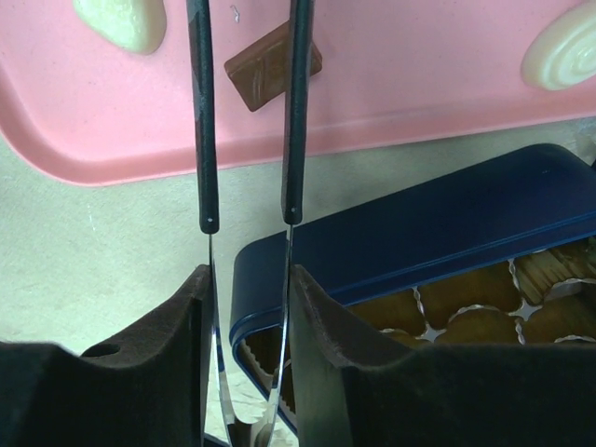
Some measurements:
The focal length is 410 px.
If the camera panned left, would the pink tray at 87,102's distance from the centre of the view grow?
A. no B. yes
A

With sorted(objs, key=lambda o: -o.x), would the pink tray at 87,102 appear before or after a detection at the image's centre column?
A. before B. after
B

